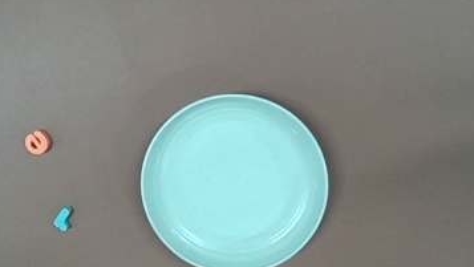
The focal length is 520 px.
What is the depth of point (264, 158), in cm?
55.8
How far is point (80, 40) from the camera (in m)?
0.549
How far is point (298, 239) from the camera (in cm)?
56.1
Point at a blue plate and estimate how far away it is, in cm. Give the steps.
Pixel: (234, 173)
Edges: (141, 184), (327, 184)
Span in the image = 327 - 141 = 186 px
Actual span ≈ 19.8 cm
Distance = focal length × actual span / span in the image = 520 × 19.8 / 186 = 55.4 cm
